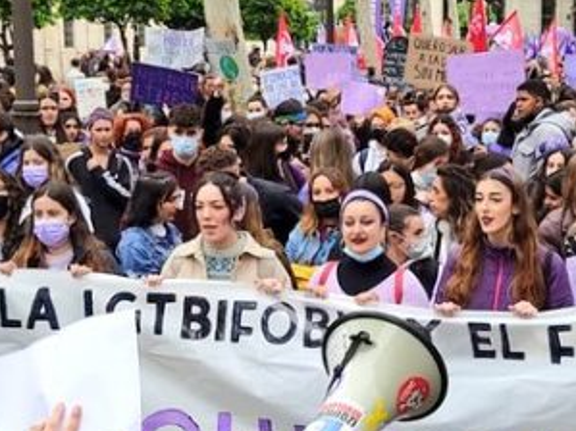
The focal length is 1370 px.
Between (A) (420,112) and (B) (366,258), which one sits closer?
(B) (366,258)

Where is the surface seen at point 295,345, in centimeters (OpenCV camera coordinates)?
(3, 44, 466)

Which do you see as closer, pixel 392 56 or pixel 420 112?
pixel 420 112

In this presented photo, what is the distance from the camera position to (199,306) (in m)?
4.81

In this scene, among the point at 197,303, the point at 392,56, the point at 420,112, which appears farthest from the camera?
the point at 392,56

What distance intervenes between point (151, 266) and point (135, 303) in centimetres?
163

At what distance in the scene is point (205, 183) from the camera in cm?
563

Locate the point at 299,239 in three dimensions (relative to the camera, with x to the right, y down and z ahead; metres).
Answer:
(0.06, 0.12, 6.55)

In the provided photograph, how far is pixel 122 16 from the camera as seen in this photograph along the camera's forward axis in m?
38.1

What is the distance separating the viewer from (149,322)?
4862mm

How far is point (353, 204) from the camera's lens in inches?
211

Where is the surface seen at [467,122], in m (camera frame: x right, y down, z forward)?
(1.51, -0.79, 11.48)

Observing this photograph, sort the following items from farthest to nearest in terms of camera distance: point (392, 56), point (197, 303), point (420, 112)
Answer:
1. point (392, 56)
2. point (420, 112)
3. point (197, 303)

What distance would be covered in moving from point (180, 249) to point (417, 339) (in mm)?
3379

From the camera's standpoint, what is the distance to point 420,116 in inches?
491

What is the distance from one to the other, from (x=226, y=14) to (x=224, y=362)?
32.2ft

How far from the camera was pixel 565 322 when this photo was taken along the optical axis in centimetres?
434

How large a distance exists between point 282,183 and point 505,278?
3214 mm

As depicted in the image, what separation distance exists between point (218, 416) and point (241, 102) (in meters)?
9.76

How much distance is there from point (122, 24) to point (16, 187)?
32967 millimetres

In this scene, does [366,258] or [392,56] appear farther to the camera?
[392,56]

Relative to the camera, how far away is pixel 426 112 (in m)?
12.8

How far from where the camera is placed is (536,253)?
5148mm
